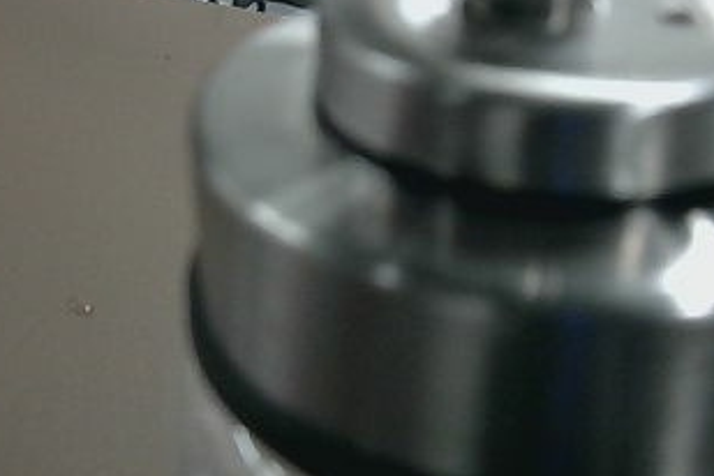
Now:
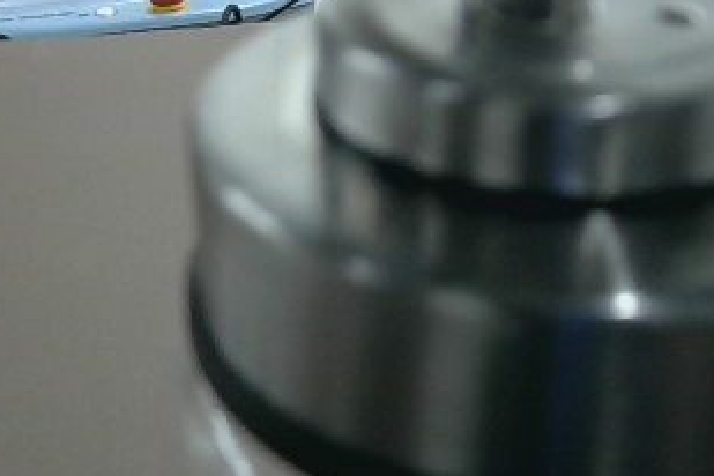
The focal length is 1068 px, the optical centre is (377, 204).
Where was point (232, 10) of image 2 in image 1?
hidden
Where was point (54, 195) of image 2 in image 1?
hidden
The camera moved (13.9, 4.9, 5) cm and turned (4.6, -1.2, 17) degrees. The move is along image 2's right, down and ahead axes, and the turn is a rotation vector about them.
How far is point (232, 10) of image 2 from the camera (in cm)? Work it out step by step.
Same point in image 1: hidden, so can't triangulate
Depth by eye ≈ 73.4 cm
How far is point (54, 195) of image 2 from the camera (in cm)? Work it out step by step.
Same point in image 1: hidden, so can't triangulate
Depth by eye ≈ 43.3 cm
